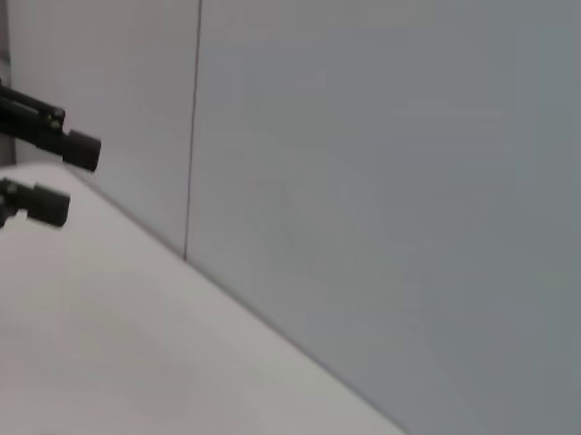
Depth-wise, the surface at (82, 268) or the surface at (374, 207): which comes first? the surface at (374, 207)
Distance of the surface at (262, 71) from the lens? 580 mm
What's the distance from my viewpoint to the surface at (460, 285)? 485 mm
